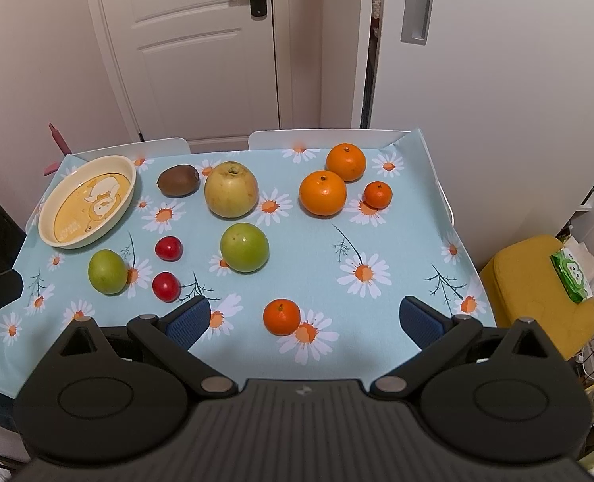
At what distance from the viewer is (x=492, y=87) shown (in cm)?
42.3

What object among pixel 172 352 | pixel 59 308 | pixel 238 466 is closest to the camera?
pixel 238 466

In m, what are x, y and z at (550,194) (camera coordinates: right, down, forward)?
(0.784, -0.132, 0.657)

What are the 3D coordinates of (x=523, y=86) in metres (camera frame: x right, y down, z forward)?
(0.462, -0.308, 0.405)

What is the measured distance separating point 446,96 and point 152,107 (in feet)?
4.426

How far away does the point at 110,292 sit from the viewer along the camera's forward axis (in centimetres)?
30.3

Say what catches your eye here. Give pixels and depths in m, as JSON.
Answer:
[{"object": "small orange", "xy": [282, 317], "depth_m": 0.276}, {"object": "counter", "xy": [398, 239], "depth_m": 0.361}]

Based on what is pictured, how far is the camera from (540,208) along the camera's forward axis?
709 millimetres

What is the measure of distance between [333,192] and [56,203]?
477 mm

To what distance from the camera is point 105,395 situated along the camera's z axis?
0.153 ft

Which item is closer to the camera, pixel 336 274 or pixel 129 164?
pixel 336 274

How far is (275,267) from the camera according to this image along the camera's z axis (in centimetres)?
34.3

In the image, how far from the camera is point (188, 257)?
0.353m

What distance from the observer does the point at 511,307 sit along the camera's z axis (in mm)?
619

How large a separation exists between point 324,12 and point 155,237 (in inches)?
37.58

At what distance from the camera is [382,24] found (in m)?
0.356

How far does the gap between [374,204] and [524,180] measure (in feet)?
1.879

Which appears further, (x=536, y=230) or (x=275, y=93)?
(x=275, y=93)
